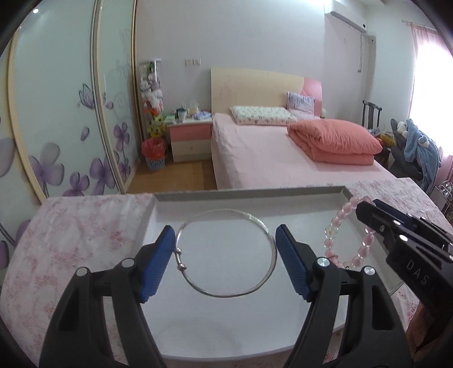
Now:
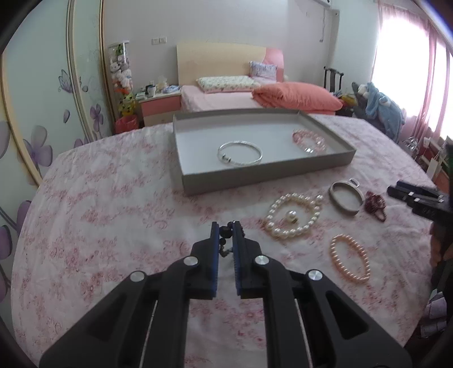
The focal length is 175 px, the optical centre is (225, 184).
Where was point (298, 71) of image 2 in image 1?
[337, 105]
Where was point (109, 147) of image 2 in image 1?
[84, 217]
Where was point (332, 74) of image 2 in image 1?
[371, 109]
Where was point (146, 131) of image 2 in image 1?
[125, 203]
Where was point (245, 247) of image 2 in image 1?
on the gripper
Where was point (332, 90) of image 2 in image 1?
[370, 126]
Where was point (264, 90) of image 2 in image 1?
[301, 127]
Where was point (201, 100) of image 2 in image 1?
[231, 133]
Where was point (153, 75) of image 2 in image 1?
[185, 98]
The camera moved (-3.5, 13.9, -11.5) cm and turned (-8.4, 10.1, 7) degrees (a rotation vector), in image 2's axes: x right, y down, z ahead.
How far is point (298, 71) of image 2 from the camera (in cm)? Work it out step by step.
Same point in image 1: (337, 105)
Lens distortion: too large to triangulate
Depth ≈ 222.9 cm
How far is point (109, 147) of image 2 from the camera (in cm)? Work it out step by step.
Same point in image 1: (84, 217)
Lens distortion: too large to triangulate
Depth ≈ 30.5 cm
